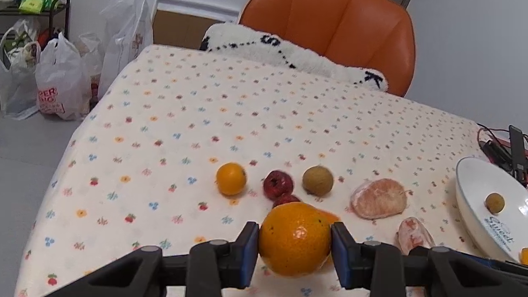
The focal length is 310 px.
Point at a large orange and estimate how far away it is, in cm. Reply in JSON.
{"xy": [295, 239], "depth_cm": 13.5}
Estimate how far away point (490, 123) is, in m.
1.11
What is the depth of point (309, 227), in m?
0.14
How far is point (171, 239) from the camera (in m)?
0.19
